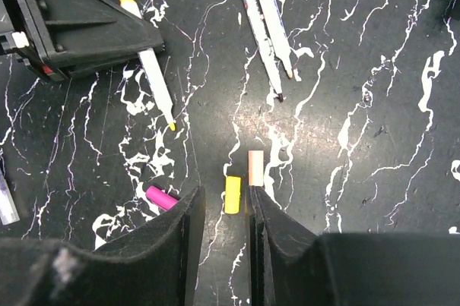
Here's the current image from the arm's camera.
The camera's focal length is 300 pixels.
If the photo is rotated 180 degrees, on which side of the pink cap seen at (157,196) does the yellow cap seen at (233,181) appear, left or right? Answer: left
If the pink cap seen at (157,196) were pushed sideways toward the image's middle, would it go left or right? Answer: right
